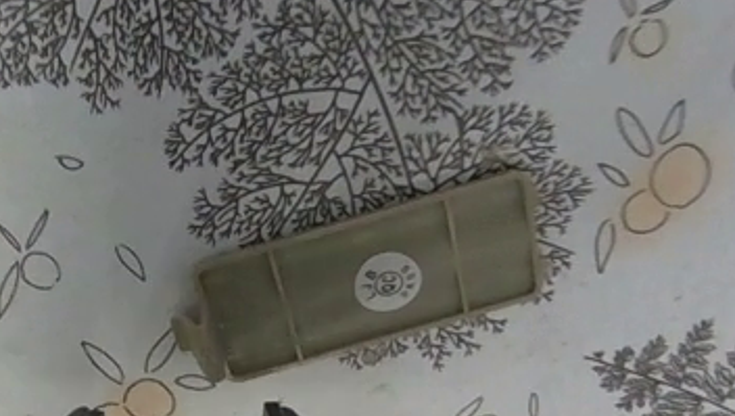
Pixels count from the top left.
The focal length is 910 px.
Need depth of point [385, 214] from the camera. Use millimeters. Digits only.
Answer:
147
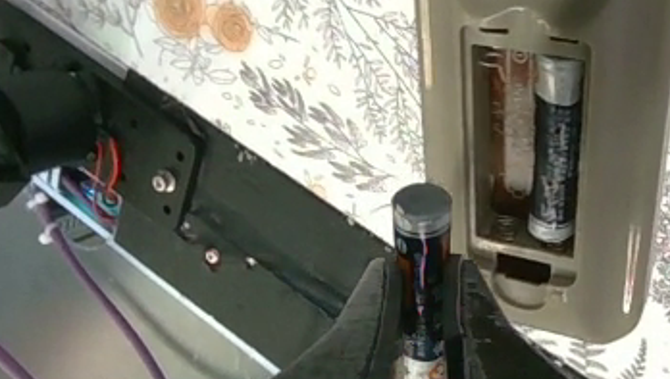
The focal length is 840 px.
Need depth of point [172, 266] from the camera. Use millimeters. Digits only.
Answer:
553
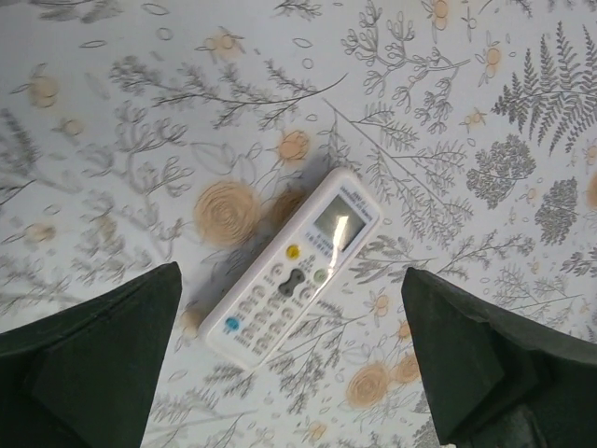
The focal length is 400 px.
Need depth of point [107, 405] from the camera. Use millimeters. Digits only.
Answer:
95
